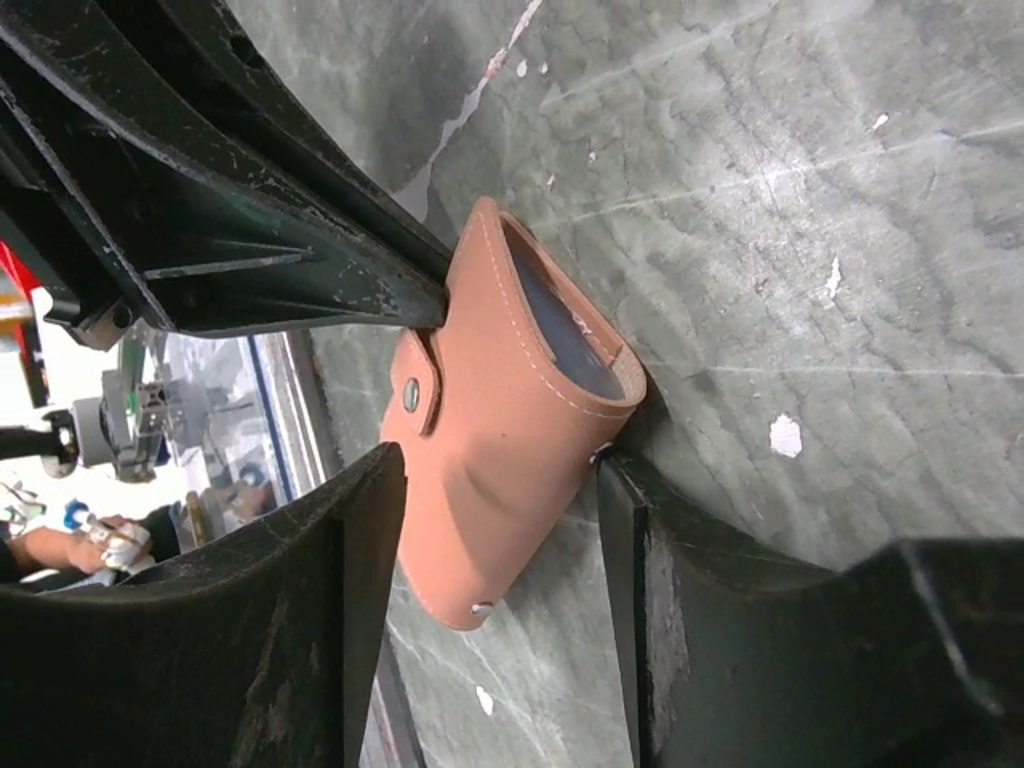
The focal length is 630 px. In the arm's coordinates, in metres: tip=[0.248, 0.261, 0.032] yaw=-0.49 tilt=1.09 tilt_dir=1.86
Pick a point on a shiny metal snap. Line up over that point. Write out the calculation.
Shiny metal snap: at (410, 399)
Spot straight below the gripper: (511, 450)
Offset right in the picture ≈ -0.044 m
Offset up in the picture ≈ 0.005 m
Picture right, in the arm's axes = (cos(yaw), sin(yaw)) = (cos(-0.49), sin(-0.49)) = (0.882, -0.471)
Picture up, in the arm's axes = (-sin(yaw), cos(yaw)) = (0.471, 0.882)
Move = offset right × picture right + offset up × picture up = -0.044 × (0.882, -0.471) + 0.005 × (0.471, 0.882) = (-0.036, 0.025) m
Goal = tip + move = (0.248, 0.261) + (-0.036, 0.025) = (0.212, 0.286) m
Length of the move = √((-0.036)² + 0.025²) = 0.044 m
Already lined up (within 0.02 m)? 0.044 ≥ 0.02, so no
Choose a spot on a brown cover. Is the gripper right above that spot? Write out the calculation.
Brown cover: at (500, 436)
Spot straight below the gripper: (511, 450)
Offset right in the picture ≈ 0.000 m
Offset up in the picture ≈ 0.004 m
Picture right, in the arm's axes = (cos(yaw), sin(yaw)) = (cos(-0.49), sin(-0.49)) = (0.882, -0.471)
Picture up, in the arm's axes = (-sin(yaw), cos(yaw)) = (0.471, 0.882)
Move = offset right × picture right + offset up × picture up = 0.000 × (0.882, -0.471) + 0.004 × (0.471, 0.882) = (0.002, 0.004) m
Goal = tip + move = (0.248, 0.261) + (0.002, 0.004) = (0.250, 0.265) m
Length of the move = √(0.002² + 0.004²) = 0.004 m
Lined up (within 0.02 m)? 0.004 < 0.02, so yes
